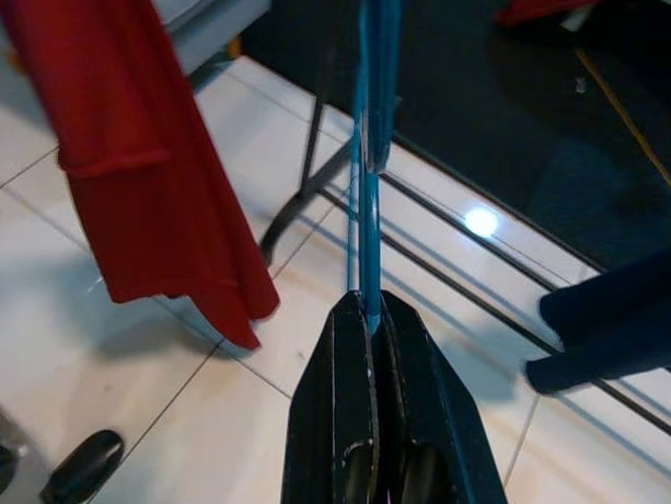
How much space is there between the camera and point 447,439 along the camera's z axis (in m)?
0.065

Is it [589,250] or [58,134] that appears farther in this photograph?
[589,250]

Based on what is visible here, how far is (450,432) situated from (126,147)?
0.395m

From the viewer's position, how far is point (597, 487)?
2.590 feet

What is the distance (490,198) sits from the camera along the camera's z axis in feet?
3.313

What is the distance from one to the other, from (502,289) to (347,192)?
0.380 m

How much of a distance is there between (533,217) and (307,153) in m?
0.581

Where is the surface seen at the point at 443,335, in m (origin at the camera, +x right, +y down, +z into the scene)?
(0.206, 0.159, 0.852)

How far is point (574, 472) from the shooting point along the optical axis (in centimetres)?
79.5

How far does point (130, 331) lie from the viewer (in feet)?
2.550

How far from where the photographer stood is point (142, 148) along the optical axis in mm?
392

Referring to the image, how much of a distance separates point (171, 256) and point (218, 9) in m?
0.587

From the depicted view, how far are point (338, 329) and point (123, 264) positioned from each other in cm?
47.9

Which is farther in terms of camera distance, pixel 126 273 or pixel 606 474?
pixel 606 474

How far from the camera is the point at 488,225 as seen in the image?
3.210ft

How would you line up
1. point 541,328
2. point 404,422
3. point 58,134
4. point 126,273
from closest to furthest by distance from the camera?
1. point 404,422
2. point 58,134
3. point 126,273
4. point 541,328

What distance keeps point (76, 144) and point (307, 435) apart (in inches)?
15.09

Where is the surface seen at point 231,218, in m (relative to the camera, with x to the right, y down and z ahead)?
(-0.112, -0.036, 0.478)

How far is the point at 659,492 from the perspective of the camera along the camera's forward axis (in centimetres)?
80.0

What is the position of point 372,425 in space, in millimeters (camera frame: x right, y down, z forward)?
(5, 25, 66)

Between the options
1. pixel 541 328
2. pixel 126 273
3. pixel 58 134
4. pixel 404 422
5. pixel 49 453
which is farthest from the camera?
pixel 541 328

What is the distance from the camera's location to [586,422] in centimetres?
83.7

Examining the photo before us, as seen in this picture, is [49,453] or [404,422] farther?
[49,453]
